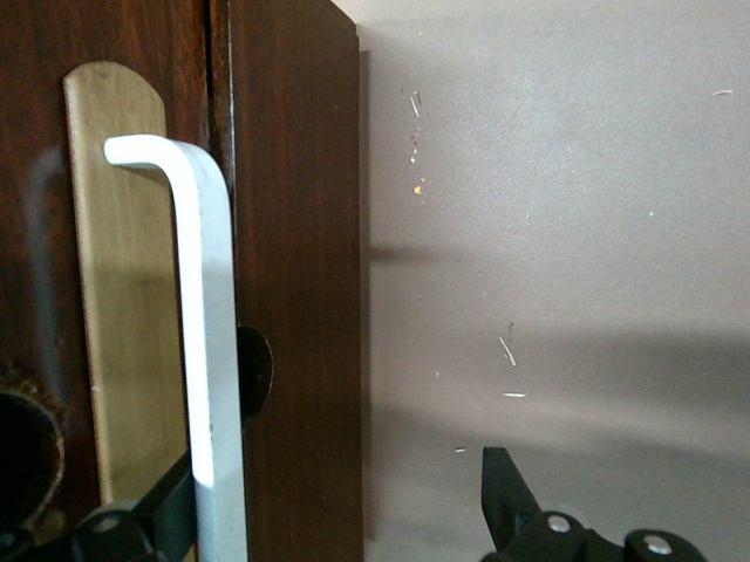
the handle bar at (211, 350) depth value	0.12 m
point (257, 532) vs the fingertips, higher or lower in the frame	lower
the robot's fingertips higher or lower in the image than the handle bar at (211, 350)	lower
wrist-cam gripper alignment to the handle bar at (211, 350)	left 0.03 m / up 0.05 m
